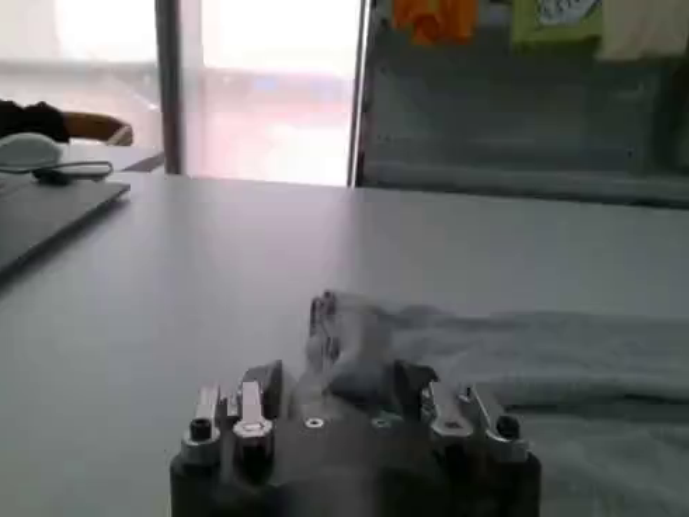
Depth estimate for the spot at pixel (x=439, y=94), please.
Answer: 145.1 centimeters
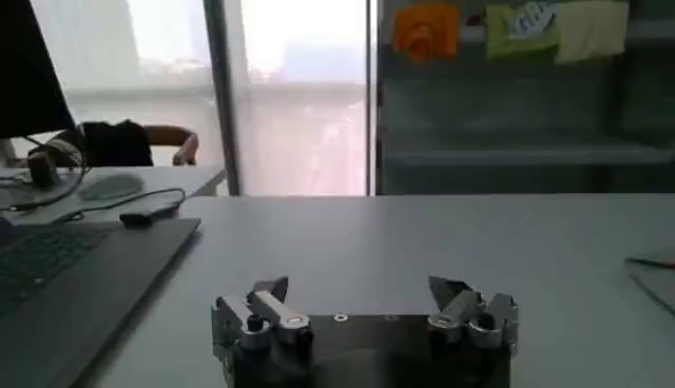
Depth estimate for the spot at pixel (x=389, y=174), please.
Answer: 148.8 centimeters
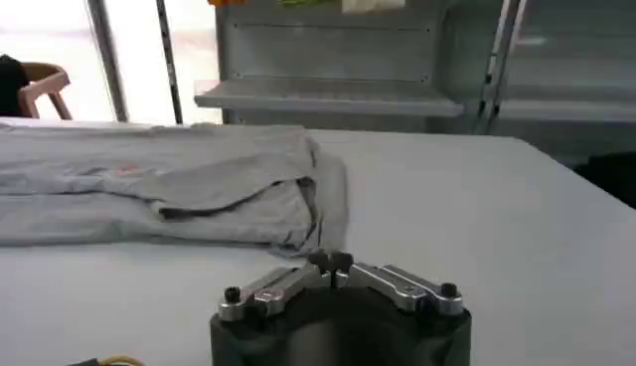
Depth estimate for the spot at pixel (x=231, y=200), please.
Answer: 32.5 centimeters
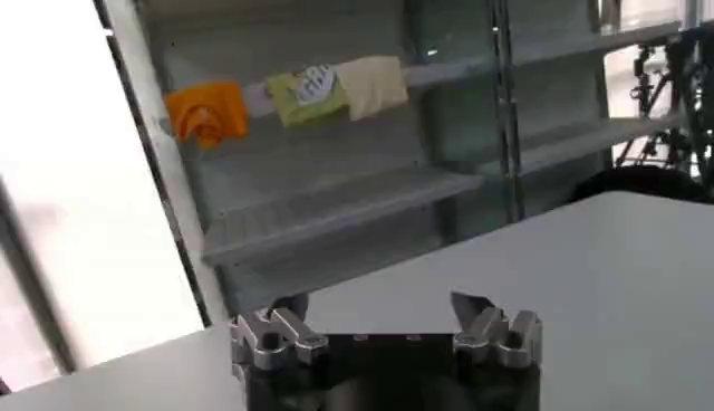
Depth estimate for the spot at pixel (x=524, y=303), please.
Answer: 40.7 centimeters
